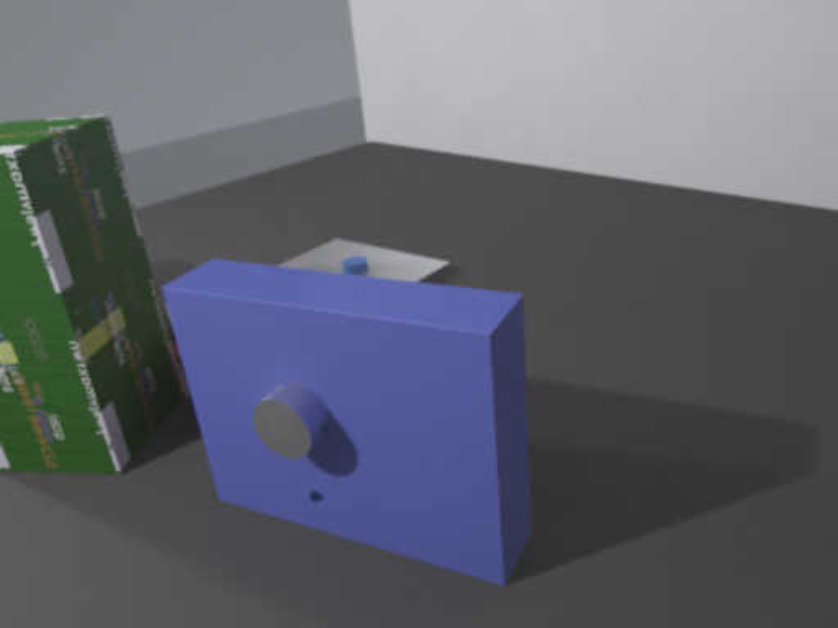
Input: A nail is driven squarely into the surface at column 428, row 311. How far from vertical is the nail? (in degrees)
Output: 0°
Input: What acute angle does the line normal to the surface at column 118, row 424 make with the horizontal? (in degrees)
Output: 0°
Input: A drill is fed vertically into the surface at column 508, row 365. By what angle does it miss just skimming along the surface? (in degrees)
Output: 0°
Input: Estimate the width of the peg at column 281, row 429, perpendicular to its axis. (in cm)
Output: 3.1cm
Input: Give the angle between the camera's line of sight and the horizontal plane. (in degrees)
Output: 26°
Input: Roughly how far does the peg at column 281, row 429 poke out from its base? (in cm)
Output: 1.6cm
